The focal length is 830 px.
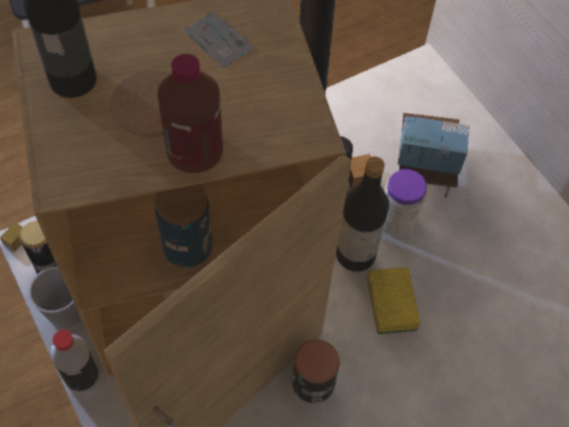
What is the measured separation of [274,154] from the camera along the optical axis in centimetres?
101.7

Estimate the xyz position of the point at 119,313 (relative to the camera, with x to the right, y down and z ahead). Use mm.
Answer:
(-294, 177, 1492)

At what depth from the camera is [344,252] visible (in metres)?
1.514

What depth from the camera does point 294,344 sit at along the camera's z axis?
1393 millimetres

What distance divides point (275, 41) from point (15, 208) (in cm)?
176.3

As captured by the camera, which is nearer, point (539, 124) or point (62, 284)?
point (62, 284)

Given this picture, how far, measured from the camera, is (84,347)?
1328mm

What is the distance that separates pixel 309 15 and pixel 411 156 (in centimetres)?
38.4

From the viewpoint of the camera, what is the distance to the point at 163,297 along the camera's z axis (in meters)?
1.510

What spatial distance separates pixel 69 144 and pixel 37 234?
0.451 m

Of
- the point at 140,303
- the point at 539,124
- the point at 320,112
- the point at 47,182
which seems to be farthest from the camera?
the point at 539,124

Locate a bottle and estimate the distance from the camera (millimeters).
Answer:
(54,19), 935 millimeters

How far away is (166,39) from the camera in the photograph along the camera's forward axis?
43.60 inches

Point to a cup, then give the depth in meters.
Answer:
[53, 297], 1.487 meters

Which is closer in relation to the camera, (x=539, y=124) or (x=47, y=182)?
(x=47, y=182)

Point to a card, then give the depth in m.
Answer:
(218,39), 1.109 m

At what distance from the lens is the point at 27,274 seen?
1532mm

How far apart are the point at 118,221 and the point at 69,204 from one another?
30.3cm

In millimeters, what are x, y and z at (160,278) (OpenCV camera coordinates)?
(-182, 95, 1229)

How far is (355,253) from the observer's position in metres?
1.495
